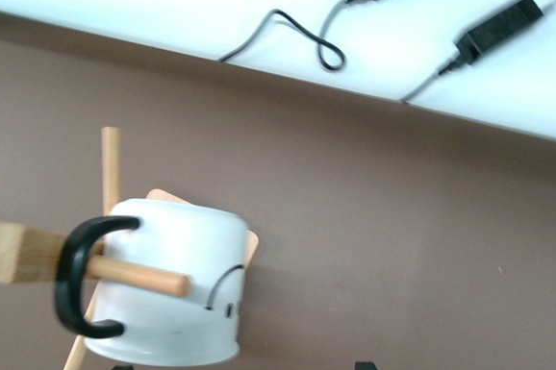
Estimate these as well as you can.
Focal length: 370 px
> So how far away from us is the mug at [142, 327] in this picture (centimeters)? A rough figure will do.
20 cm
> I'm about to grab the mug at [142, 327]. How wide is it (centimeters)? A rough figure will do.
11 cm
